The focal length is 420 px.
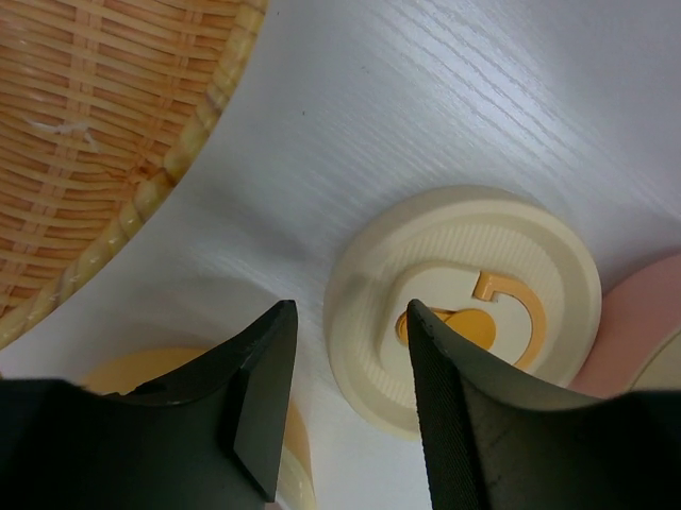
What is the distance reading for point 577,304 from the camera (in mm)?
170

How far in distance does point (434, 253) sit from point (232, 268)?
0.258ft

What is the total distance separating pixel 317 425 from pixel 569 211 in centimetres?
14.8

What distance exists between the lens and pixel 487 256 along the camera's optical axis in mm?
160

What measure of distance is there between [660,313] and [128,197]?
0.648 feet

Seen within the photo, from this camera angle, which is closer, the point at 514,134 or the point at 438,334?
the point at 438,334

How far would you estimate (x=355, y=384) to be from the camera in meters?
0.172

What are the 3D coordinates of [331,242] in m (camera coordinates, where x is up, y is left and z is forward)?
(0.005, 0.006, 0.165)

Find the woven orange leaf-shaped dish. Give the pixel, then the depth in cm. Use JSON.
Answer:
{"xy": [96, 128], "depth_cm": 12.9}

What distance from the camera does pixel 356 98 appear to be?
146 mm

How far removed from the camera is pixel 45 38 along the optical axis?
12.3 cm

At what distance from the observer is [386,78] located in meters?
0.145

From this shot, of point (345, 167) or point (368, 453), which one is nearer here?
point (345, 167)

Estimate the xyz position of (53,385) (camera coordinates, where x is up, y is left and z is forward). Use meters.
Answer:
(-0.011, 0.026, 0.036)

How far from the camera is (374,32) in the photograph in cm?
13.9

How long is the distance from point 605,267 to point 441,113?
10.5 cm

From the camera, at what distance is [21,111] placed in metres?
0.128

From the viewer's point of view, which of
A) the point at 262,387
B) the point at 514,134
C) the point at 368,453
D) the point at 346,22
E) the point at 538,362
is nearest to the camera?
the point at 262,387
